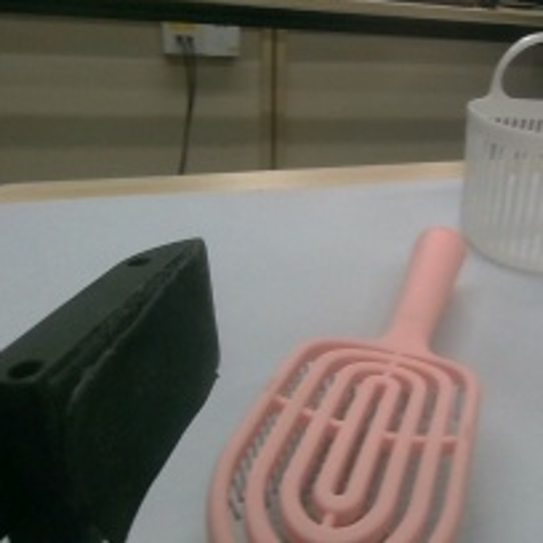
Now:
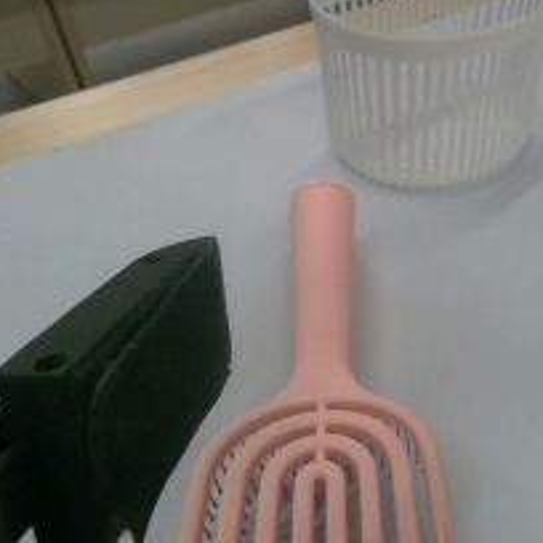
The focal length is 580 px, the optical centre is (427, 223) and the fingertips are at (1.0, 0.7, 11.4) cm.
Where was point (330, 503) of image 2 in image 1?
[384, 399]
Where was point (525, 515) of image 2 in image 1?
out of view
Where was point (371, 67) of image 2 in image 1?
[499, 155]
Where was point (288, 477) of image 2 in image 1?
[357, 379]
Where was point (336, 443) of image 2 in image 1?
[403, 372]
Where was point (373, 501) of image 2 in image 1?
[419, 406]
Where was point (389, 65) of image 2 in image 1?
[515, 155]
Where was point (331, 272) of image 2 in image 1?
[433, 284]
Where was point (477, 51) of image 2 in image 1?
out of view
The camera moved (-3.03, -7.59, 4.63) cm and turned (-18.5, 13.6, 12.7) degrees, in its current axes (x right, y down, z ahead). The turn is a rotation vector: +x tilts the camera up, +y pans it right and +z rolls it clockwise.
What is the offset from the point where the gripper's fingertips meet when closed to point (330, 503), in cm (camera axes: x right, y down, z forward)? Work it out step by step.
Same point in image 1: (384, 399)
Lens distortion: small
With the camera's turn undone = (384, 399) rotated by (18.5, -13.6, -12.7) degrees = (265, 231)
Parallax in y = 231 − 503 = -272 px
Pixels from centre = 231 − 223 = 8 px
Depth = (focal length × move down − pixels from centre × move ahead) ÷ parallax = (580 × (-7.59) − 8 × 4.63) ÷ (-272) = (-4402.2 − 37.04) ÷ (-272) = -4439.24 ÷ (-272) = 16.3 cm
Right of the camera = (x − centre x) × depth ÷ focal length = (330 − 427) × 16.3 ÷ 580 = -2.7 cm
Down from the camera = (y − centre y) × depth ÷ focal length = (503 − 223) × 16.3 ÷ 580 = 7.9 cm
From the fingertips = (right, down, depth) − fingertips = (-2.7, 7.9, 16.3) − (1.0, 0.7, 11.4) = (-3.7, 7.2, 4.9) cm
Is that point where the fingertips would close? no
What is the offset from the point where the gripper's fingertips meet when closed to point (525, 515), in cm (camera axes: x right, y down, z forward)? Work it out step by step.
Same point in image 1: out of view, so can't triangulate
Depth ≈ 19.7 cm
Right of the camera = (x − centre x) × depth ÷ focal length = (525 − 427) × 19.7 ÷ 580 = 3.3 cm
Down from the camera = (y − centre y) × depth ÷ focal length = (515 − 223) × 19.7 ÷ 580 = 9.9 cm
From the fingertips = (right, down, depth) − fingertips = (3.3, 9.9, 19.7) − (1.0, 0.7, 11.4) = (2.3, 9.2, 8.3) cm
Is that point where the fingertips would close? no
